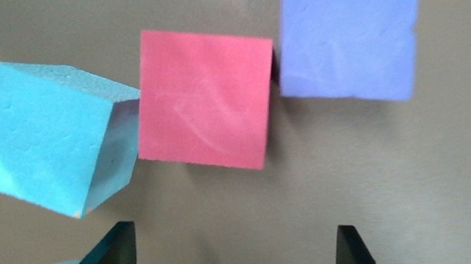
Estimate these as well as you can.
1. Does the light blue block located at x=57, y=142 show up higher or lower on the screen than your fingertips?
higher
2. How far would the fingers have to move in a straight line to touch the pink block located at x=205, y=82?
7.8 cm
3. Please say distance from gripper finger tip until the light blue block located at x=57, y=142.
9.8 cm
